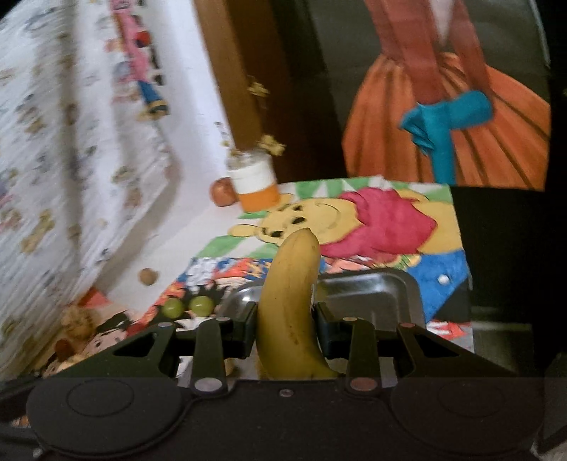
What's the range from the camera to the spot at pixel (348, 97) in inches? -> 22.8
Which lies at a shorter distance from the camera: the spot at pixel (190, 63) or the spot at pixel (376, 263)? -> spot at pixel (376, 263)
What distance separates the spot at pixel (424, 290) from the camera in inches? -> 8.6
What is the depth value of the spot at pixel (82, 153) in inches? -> 12.1
